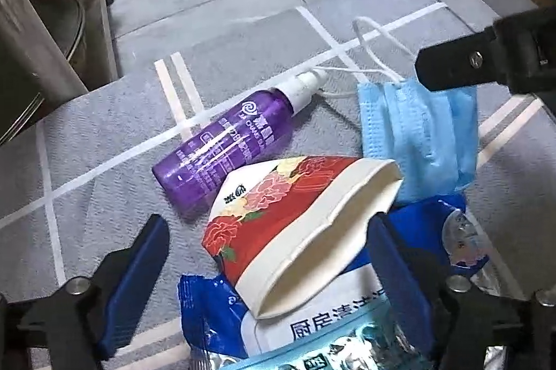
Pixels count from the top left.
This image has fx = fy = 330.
gripper aperture needed for the purple bottle, in cm?
3
Can you tell how far the purple bottle is from the camera, in cm?
17
